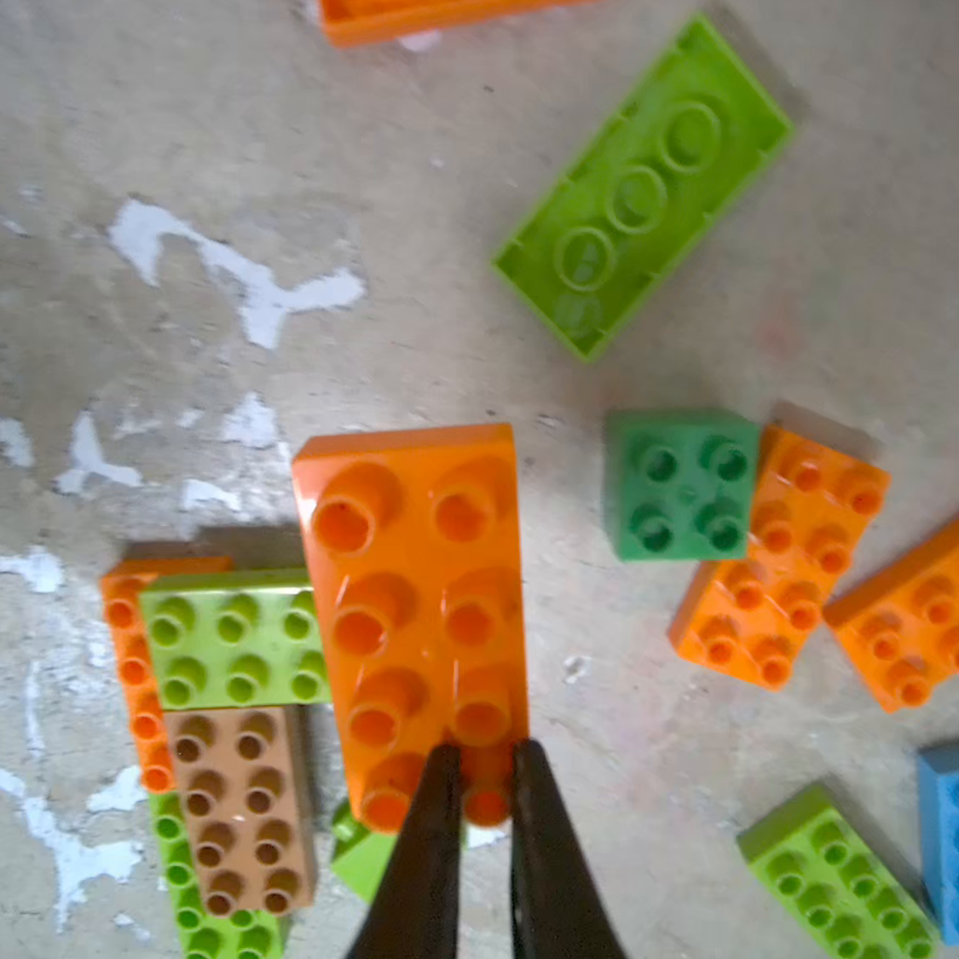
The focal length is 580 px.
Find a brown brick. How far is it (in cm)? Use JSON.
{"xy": [239, 805], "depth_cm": 15.5}
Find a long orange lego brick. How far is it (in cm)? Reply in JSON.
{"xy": [419, 577], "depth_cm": 8.5}
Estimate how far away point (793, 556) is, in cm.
15.1
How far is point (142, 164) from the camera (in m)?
0.136
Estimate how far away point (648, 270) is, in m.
0.131
